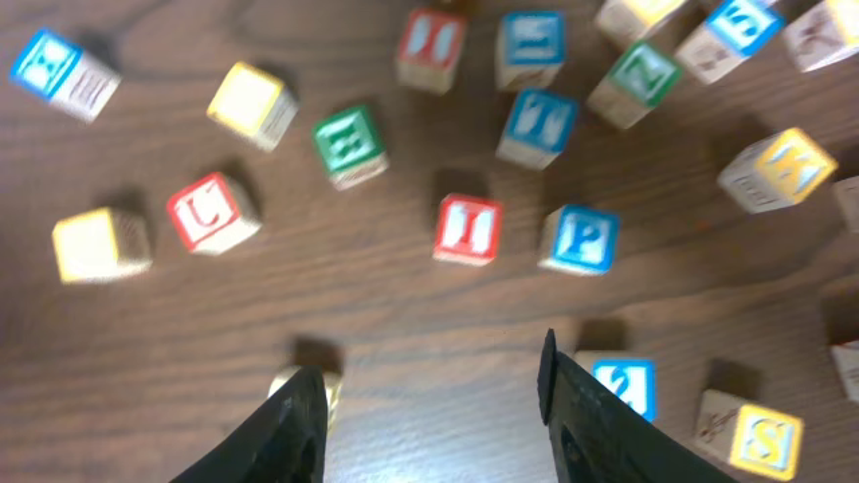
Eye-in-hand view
(1) If the arm was aimed at the blue-lettered cube at (541, 121) but stopped at the block at (783, 167), on which side of its target did it miss, left or right?
Solution: right
(2) If a tool sits on the right side of the blue-lettered cube at (541, 121) in the camera's view and pushes it sideways, will the blue-lettered cube at (541, 121) move away from the gripper?
Solution: no
(3) Which direction should a lid resting on the block at (783, 167) be shifted in the image to cover the red-edged cube at (470, 216) instead, right or left?
Solution: left
